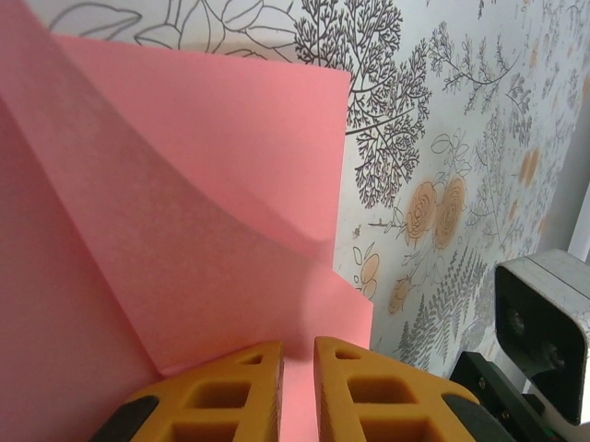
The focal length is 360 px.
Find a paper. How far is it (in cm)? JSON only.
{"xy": [206, 287], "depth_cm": 7.3}
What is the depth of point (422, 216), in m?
0.164
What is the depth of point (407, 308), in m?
0.179
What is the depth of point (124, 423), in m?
0.056
